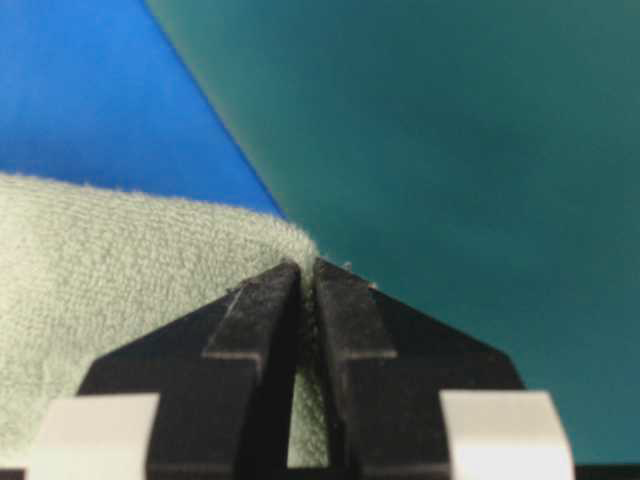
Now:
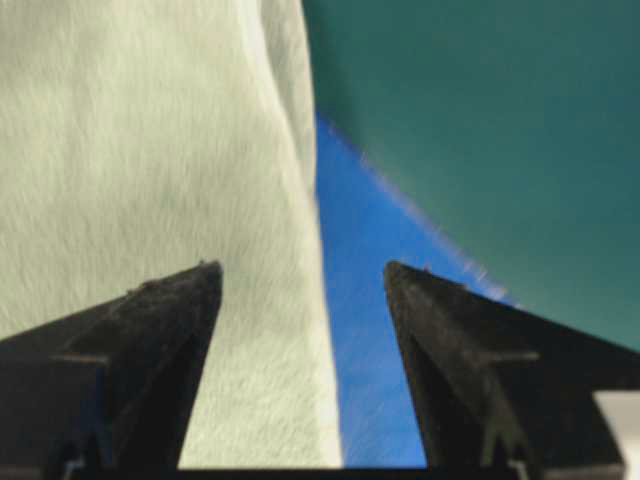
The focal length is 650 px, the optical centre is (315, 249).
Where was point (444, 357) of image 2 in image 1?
on the gripper
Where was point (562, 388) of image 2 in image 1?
on the gripper
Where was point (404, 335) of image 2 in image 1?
on the gripper
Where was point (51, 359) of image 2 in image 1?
on the gripper
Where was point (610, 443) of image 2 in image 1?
on the gripper
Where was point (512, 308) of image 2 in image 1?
on the gripper
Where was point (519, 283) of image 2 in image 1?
out of view
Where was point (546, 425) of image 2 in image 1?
on the gripper
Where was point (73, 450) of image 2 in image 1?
on the gripper
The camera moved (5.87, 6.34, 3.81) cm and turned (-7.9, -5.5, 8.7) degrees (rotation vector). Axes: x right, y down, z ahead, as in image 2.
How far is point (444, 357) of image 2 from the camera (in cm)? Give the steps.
Same point in image 1: it moves with the camera, so can't triangulate
Estimated depth ≈ 10.7 cm
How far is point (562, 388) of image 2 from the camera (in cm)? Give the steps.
Same point in image 1: it moves with the camera, so can't triangulate
Estimated depth ≈ 8.0 cm
